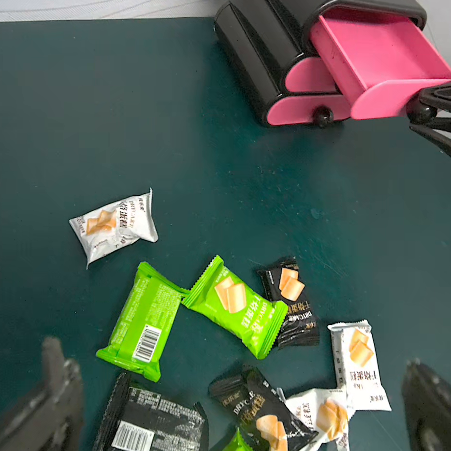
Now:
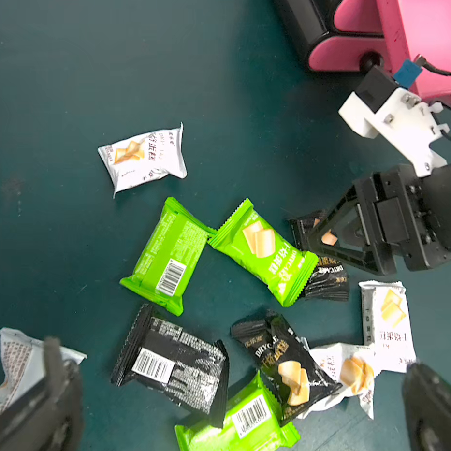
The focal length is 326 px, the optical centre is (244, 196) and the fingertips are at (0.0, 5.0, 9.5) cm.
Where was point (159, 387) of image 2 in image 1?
out of view
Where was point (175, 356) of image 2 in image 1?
[155, 425]
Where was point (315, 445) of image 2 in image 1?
out of view
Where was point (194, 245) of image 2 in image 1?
[168, 308]
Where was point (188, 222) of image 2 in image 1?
[162, 285]
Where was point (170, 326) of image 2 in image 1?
[148, 394]
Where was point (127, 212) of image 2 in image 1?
[100, 281]
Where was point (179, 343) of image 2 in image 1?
[158, 411]
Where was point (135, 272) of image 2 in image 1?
[111, 343]
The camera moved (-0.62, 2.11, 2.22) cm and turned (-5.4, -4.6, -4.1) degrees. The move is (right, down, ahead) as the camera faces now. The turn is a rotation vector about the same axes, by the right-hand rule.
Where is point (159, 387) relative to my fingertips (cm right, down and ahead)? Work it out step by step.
In image 1: out of view, so can't triangulate
Depth ≈ 22.3 cm
Right of the camera ≈ -5.8 cm
Down from the camera ≈ 12.3 cm
From the fingertips = (right, down, depth) - fingertips = (-5.8, 12.3, 22.3) - (0.0, 5.0, 9.5) = (-5.8, 7.3, 12.8) cm
Would the fingertips close on that exact spot? no
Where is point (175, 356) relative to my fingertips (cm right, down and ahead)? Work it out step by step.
In image 1: (155, 425)
Lens distortion: small, but non-square pixels can throw off triangulation
Depth ≈ 22.4 cm
Right of the camera ≈ -4.7 cm
Down from the camera ≈ 10.3 cm
From the fingertips = (right, down, depth) - fingertips = (-4.7, 10.3, 22.4) - (0.0, 5.0, 9.5) = (-4.7, 5.3, 12.9) cm
Would the fingertips close on that exact spot? no
